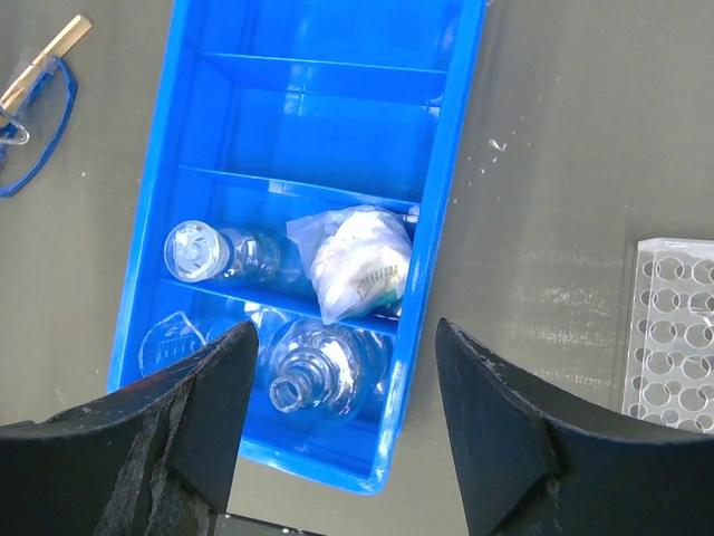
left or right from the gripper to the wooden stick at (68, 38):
left
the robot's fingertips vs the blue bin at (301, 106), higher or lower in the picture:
lower
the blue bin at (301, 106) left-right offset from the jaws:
40 mm to the left
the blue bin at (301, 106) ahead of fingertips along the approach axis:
249 mm
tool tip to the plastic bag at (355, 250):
150 mm
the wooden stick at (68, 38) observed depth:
411 mm
